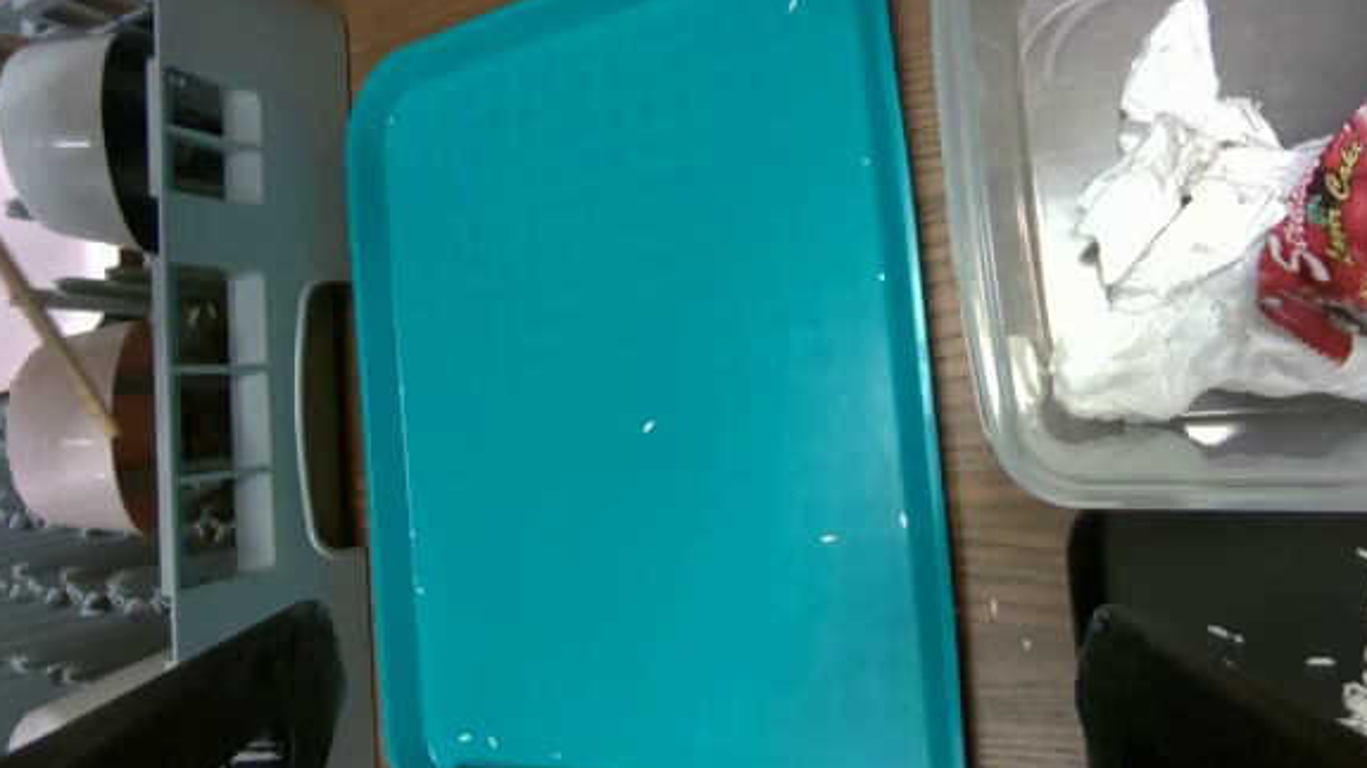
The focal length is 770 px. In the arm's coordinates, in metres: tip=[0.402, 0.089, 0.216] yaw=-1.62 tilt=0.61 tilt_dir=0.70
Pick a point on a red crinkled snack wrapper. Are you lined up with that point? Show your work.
Red crinkled snack wrapper: at (1365, 250)
Spot straight below the gripper: (956, 458)
Offset right in the image: about 0.111 m
Offset up in the image: about 0.066 m
Image right, in the arm's axes = (cos(yaw), sin(yaw)) = (cos(-1.62), sin(-1.62)) = (-0.049, -0.999)
Image up, in the arm's axes = (-sin(yaw), cos(yaw)) = (0.999, -0.049)
Move = offset right * image right + offset up * image up = 0.111 * (-0.049, -0.999) + 0.066 * (0.999, -0.049) = (0.060, -0.114) m
Goal = tip + move = (0.402, 0.089) + (0.060, -0.114) = (0.462, -0.025) m
Length of the move = sqrt(0.060^2 + (-0.114)^2) = 0.129 m
Lined up (within 0.02 m)? 0.129 >= 0.02, so no
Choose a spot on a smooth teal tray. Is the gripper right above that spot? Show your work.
Smooth teal tray: at (657, 507)
Spot straight below the gripper: (956, 458)
Offset right in the image: about -0.131 m
Offset up in the image: about -0.030 m
Image right, in the arm's axes = (cos(yaw), sin(yaw)) = (cos(-1.62), sin(-1.62)) = (-0.049, -0.999)
Image up, in the arm's axes = (-sin(yaw), cos(yaw)) = (0.999, -0.049)
Move = offset right * image right + offset up * image up = -0.131 * (-0.049, -0.999) + (-0.030) * (0.999, -0.049) = (-0.024, 0.132) m
Goal = tip + move = (0.402, 0.089) + (-0.024, 0.132) = (0.378, 0.221) m
Length of the move = sqrt((-0.024)^2 + 0.132^2) = 0.134 m
Lined up (within 0.02 m)? 0.134 >= 0.02, so no
